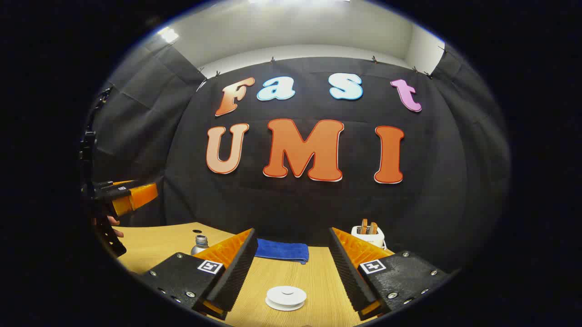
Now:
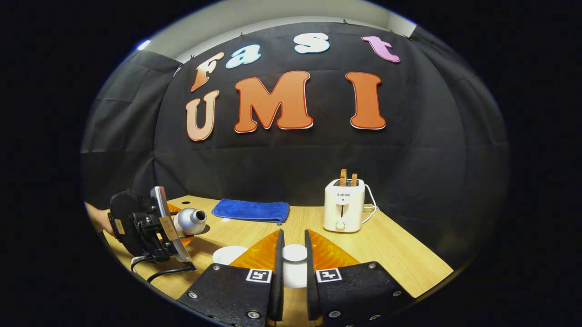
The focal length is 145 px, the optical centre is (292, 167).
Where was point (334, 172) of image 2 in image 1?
[354, 220]
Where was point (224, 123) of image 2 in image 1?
[251, 161]
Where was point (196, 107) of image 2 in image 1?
[220, 136]
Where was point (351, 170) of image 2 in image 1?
[369, 219]
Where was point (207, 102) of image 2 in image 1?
[234, 135]
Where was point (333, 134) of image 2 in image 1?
[357, 186]
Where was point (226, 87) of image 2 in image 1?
[256, 122]
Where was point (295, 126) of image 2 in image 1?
[325, 179]
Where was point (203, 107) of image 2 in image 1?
[229, 139]
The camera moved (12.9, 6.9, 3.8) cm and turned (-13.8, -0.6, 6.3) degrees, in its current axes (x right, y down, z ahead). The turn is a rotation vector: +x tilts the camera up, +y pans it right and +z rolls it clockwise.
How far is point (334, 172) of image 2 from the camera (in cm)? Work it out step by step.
Match in image 1: (354, 220)
Lens distortion: too large to triangulate
Estimated depth ≈ 57.4 cm
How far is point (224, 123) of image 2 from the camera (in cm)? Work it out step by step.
Match in image 1: (251, 161)
Lens distortion: too large to triangulate
Estimated depth ≈ 62.3 cm
